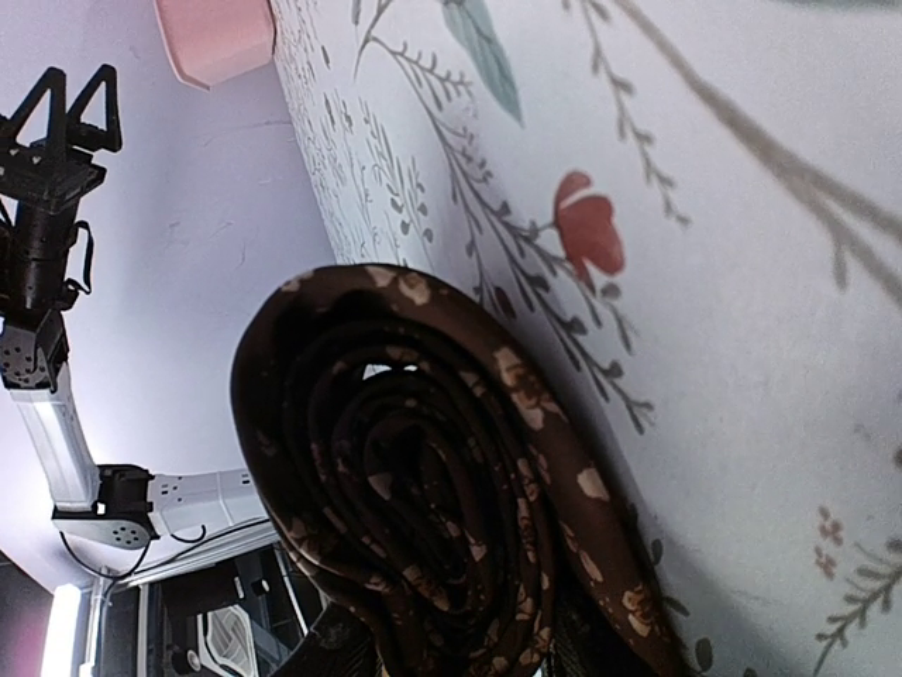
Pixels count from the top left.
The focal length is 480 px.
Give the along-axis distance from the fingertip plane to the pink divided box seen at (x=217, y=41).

29.0 cm

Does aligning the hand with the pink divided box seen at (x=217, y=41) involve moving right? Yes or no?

No

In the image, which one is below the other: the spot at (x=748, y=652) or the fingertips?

The spot at (x=748, y=652)

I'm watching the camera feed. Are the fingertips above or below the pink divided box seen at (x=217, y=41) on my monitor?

Below

